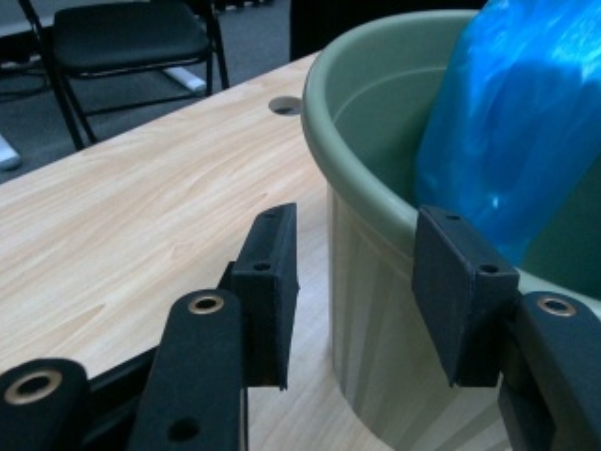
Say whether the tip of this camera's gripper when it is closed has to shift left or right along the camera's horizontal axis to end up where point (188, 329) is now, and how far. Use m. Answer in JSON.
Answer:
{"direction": "left", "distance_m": 0.033}

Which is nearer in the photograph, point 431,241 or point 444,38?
point 431,241

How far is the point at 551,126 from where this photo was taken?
153 mm

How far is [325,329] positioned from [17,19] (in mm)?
1865

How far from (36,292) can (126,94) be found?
154.3cm

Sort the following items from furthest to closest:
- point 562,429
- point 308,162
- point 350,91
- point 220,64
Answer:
1. point 220,64
2. point 308,162
3. point 350,91
4. point 562,429

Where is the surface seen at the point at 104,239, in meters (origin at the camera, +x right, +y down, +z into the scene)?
(-0.171, 0.012, 0.363)

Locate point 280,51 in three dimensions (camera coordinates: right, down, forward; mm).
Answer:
(-96, -869, 2042)

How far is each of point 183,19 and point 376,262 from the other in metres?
1.238

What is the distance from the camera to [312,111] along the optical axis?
14.7 centimetres

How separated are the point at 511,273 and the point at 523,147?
0.109 m

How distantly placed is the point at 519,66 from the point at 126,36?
1144 millimetres

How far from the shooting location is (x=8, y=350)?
29.1 centimetres

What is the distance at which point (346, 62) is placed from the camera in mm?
194

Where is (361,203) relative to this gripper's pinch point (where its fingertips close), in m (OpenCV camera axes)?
(0.002, -0.014, 0.001)

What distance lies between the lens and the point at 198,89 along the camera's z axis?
1694mm

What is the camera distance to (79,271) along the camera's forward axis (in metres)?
0.339

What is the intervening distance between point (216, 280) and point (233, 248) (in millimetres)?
36

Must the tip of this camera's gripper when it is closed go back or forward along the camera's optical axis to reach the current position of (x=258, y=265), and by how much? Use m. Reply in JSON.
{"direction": "back", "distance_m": 0.033}

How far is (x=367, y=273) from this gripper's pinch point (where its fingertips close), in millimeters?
47

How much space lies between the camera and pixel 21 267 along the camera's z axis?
0.340m

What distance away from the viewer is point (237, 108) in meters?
0.525

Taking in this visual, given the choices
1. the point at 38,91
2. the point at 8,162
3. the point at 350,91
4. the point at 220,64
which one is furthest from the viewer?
the point at 38,91

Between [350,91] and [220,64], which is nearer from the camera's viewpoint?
[350,91]

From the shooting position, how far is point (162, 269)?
0.342 metres

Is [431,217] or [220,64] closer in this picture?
[431,217]

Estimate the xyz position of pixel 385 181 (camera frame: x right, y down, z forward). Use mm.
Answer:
(55, -28, 259)
